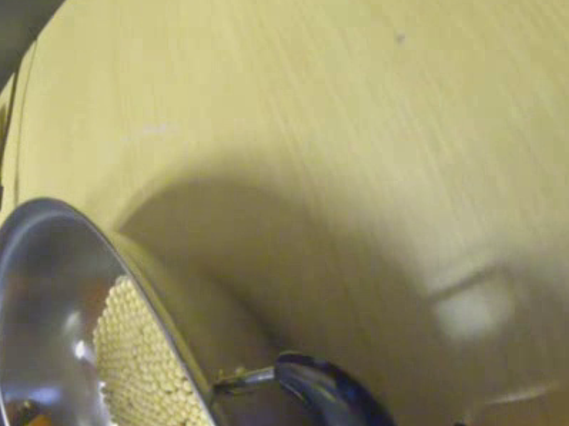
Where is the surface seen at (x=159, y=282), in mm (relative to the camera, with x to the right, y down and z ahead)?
(-42, 25, 145)

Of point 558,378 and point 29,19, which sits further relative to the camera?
point 29,19

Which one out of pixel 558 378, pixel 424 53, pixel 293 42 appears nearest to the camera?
pixel 558 378

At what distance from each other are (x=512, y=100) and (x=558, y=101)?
0.054 feet

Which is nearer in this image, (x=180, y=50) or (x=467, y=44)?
(x=467, y=44)

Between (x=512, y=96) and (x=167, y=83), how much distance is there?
206mm

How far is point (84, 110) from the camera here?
0.348 m

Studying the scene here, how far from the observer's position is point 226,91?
0.234 metres

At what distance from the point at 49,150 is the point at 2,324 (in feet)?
0.658

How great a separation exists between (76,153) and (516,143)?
327 mm

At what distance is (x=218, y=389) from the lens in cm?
11.6

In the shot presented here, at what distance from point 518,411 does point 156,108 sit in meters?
0.265

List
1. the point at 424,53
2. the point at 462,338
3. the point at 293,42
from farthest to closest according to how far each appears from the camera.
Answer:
1. the point at 293,42
2. the point at 424,53
3. the point at 462,338

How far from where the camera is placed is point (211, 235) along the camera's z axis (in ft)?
0.746

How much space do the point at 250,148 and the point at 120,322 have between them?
14.6 centimetres

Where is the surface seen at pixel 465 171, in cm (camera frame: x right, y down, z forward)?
(6.2, -1.7, 15.0)

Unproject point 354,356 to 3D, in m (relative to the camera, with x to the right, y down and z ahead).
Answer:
(0.027, 0.063, 0.169)

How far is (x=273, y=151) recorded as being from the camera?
0.208 meters

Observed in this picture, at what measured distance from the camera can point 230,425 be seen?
110 millimetres

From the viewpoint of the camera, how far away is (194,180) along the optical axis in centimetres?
24.1

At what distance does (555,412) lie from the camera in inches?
4.60

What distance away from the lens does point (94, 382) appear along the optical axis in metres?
0.281

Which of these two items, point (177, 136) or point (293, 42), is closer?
point (293, 42)
